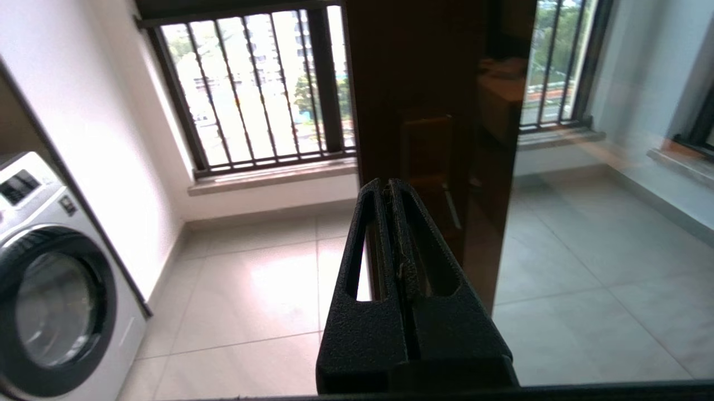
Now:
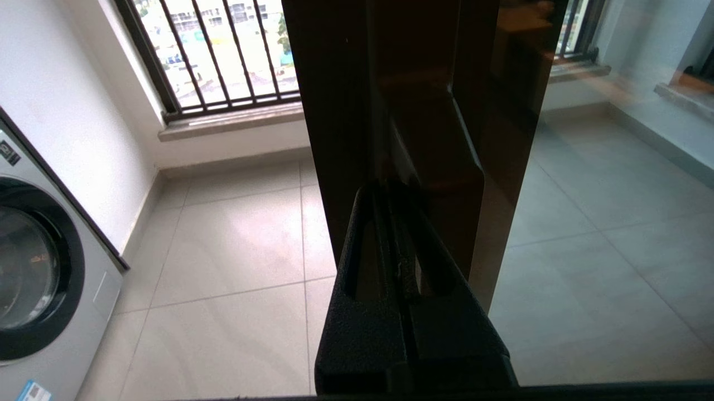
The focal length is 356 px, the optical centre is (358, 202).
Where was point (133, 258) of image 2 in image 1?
[156, 306]
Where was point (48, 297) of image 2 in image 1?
[84, 338]
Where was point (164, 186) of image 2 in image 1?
[188, 237]
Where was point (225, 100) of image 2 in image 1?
[250, 159]
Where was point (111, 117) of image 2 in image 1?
[149, 173]
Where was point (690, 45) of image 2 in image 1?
[674, 116]
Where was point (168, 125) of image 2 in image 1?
[197, 181]
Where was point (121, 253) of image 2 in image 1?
[147, 299]
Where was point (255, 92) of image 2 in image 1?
[278, 153]
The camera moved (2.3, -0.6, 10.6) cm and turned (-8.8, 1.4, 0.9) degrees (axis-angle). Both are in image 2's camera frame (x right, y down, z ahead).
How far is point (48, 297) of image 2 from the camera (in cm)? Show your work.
Match in image 1: (84, 338)
Lens distortion: small
Corrected for the turn = (84, 338) rotated by (8.8, -1.4, -0.9) degrees = (85, 284)
Shift in x = 85 - 48 = 37 px
Pixels from centre = 85 - 358 = -273 px
Depth = (focal length * move right - pixels from centre * move ahead) / shift = (356 * 2.3 - (-273) * 10.6) / 37 = (818.8 - (-2893.8)) / 37 = 3712.6 / 37 = 100.3 cm
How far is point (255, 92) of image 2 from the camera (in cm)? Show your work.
Match in image 1: (278, 153)
Lens distortion: small
Corrected for the turn = (278, 153) rotated by (8.8, -1.4, -0.9) degrees = (265, 97)
Shift in x = 265 - 255 = 10 px
Pixels from centre = 265 - 358 = -93 px
Depth = (focal length * move right - pixels from centre * move ahead) / shift = (356 * 2.3 - (-93) * 10.6) / 10 = (818.8 - (-985.8)) / 10 = 1804.6 / 10 = 180.5 cm
